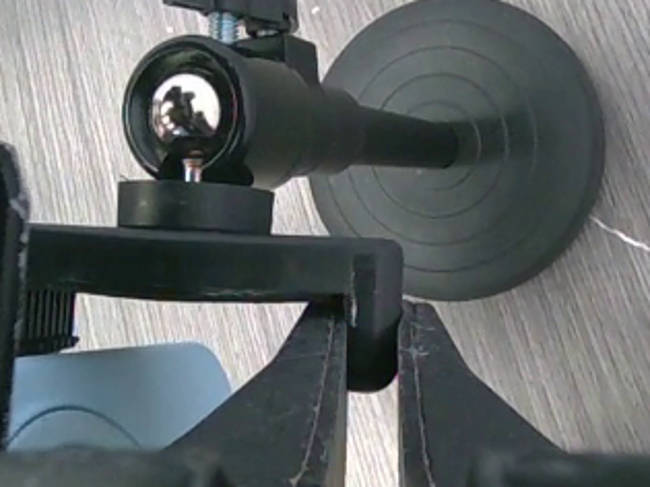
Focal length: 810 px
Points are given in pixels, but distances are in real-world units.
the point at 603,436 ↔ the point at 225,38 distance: 200mm
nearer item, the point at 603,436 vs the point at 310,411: The point at 310,411
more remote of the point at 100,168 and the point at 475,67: The point at 100,168
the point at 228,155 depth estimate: 140mm
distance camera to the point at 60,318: 140mm
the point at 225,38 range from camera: 154mm
